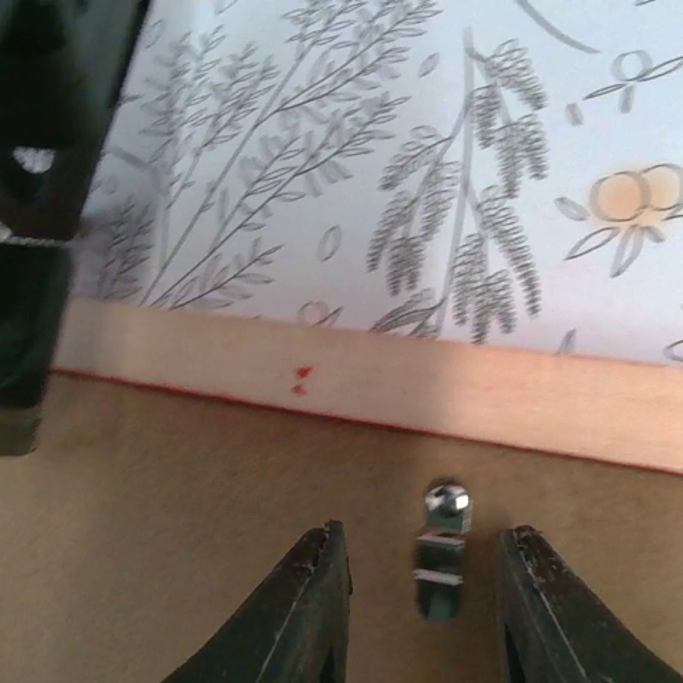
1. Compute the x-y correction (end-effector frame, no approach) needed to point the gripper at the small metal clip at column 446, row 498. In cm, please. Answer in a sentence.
Aiming the tool tip at the small metal clip without moving forward requires 0.4 centimetres to the right and 0.3 centimetres up.
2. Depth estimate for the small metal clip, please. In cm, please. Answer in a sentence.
Seen from the camera, the small metal clip lies at a depth of 10.4 centimetres.
